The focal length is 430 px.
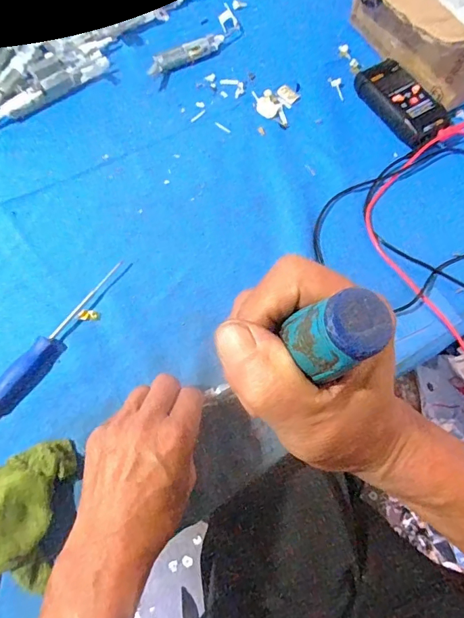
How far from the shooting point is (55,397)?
387 millimetres

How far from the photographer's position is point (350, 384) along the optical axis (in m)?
0.186

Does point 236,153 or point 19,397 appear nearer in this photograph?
point 19,397

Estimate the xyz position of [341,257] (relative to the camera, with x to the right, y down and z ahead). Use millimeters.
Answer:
(113, -52, 444)

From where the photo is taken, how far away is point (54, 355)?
398mm

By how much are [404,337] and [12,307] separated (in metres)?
0.381

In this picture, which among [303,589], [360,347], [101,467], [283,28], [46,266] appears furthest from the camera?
[283,28]

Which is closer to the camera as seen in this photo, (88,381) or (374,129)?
(88,381)

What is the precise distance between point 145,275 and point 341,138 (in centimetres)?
27.6

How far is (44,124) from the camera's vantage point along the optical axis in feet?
1.608

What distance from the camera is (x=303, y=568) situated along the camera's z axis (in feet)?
1.279

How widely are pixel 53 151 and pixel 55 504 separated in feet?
1.189

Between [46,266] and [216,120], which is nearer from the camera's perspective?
[46,266]

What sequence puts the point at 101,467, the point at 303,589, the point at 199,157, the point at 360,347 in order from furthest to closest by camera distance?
the point at 199,157 → the point at 303,589 → the point at 101,467 → the point at 360,347

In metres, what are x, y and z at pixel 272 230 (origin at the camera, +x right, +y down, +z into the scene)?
(0.042, -0.082, 0.452)

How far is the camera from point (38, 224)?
1.476ft

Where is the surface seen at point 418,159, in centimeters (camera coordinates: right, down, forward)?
(21.0, -16.8, 48.8)

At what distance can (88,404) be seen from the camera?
0.386 m

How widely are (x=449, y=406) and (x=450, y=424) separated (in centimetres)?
4.3

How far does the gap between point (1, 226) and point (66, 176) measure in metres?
0.087

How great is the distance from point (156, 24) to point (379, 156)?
33.3cm

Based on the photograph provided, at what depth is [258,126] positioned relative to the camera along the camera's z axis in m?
0.504

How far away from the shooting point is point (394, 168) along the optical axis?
483mm
